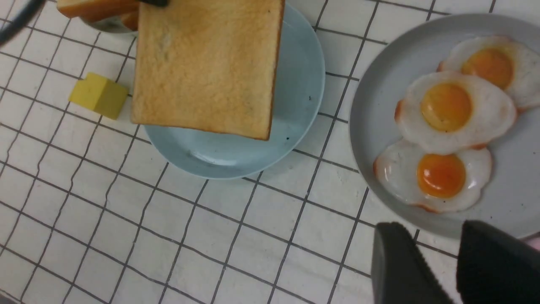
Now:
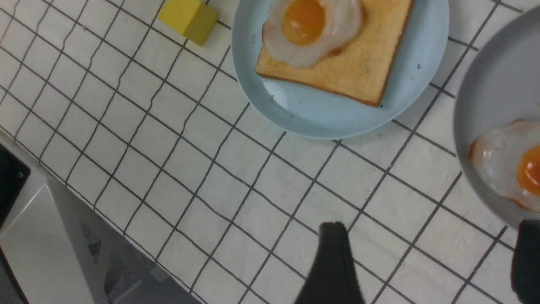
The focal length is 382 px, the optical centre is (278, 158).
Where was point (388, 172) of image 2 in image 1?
[306, 200]
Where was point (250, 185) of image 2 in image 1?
[180, 242]
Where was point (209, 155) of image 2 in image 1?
[135, 221]
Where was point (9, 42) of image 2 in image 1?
out of view
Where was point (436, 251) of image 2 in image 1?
[364, 265]
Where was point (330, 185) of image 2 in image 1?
[257, 224]
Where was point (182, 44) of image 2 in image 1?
[97, 122]
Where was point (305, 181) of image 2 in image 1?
[232, 225]
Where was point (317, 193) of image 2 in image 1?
[246, 235]
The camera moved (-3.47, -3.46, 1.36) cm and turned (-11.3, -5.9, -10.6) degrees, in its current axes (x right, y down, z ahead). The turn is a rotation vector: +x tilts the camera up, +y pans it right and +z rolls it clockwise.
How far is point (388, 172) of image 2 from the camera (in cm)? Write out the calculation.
Match in image 1: (306, 200)
Lens distortion: small
Corrected for the turn = (306, 200) rotated by (11.3, 5.9, 10.6) degrees = (344, 133)
Shift in x = 344 - 388 = -44 px
Pixels from centre = 344 - 278 = 66 px
Depth = (focal length × move right - pixels from centre × move ahead) / shift = (382 × (-3.47) - 66 × 1.36) / (-44) = (-1325.54 - 89.76) / (-44) = -1415.3 / (-44) = 32.2 cm
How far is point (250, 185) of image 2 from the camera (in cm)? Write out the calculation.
Match in image 1: (180, 242)
Lens distortion: small
Corrected for the turn = (180, 242) rotated by (11.3, 5.9, 10.6) degrees = (216, 150)
Shift in y = 150 - 185 = -35 px
Pixels from centre = 150 - 158 = -8 px
Depth = (focal length × move down - pixels from centre × move ahead) / shift = (382 × (-3.46) - (-8) × 1.36) / (-35) = (-1321.72 - (-10.88)) / (-35) = -1310.84 / (-35) = 37.5 cm
